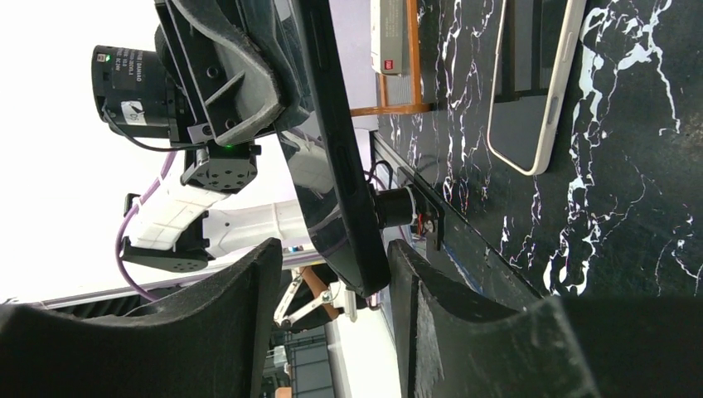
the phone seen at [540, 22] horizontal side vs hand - right
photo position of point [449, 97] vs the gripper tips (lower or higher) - higher
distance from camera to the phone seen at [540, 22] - 24.1 cm
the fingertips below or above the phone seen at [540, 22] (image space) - below
